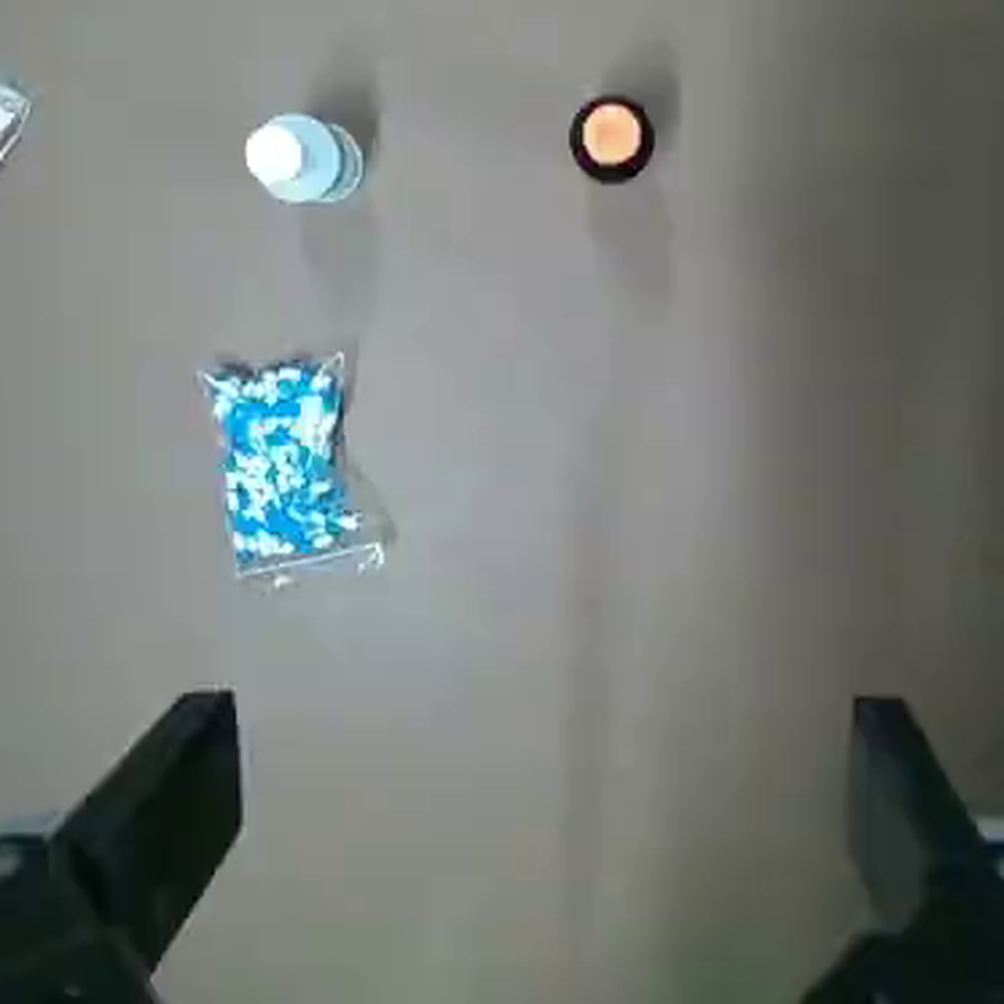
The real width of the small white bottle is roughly 4.6 cm.
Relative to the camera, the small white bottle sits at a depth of 53.3 cm.
